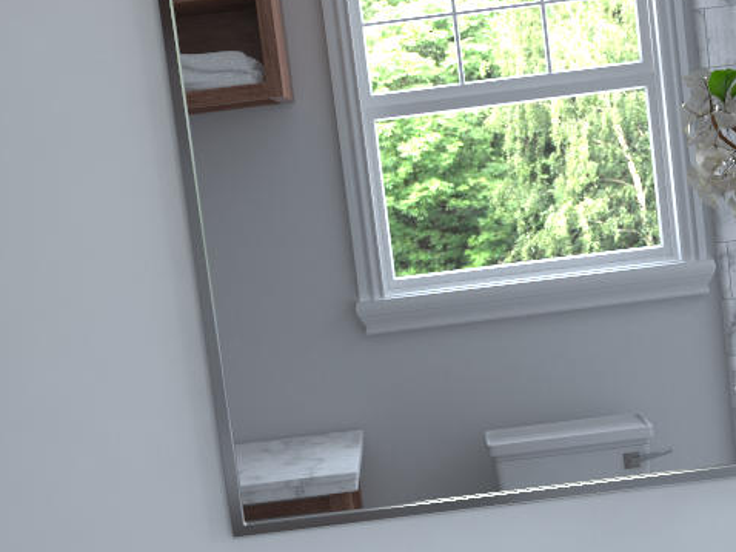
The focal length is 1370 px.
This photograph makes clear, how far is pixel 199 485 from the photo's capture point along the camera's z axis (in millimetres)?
1613

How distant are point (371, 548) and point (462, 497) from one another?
0.13 metres

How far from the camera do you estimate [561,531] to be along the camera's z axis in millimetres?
1606

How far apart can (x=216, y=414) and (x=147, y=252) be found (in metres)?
0.20

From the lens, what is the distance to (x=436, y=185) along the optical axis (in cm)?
155

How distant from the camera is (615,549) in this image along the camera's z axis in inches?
63.3

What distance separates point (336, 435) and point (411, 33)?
1.53ft

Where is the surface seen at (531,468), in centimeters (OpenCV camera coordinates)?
(19, 22, 157)

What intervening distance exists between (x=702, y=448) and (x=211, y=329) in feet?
1.91

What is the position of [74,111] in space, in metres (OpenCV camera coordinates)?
(-0.34, -0.19, 1.58)

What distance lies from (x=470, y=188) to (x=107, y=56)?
17.4 inches

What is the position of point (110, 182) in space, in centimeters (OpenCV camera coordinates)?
(-30, -11, 158)

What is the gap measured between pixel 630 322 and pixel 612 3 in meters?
0.36

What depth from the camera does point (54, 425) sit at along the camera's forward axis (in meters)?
1.61

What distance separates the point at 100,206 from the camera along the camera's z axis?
1.59 m

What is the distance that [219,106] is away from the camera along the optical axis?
1.55 m

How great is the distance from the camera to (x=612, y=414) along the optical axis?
5.14 feet

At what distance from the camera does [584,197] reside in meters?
1.55
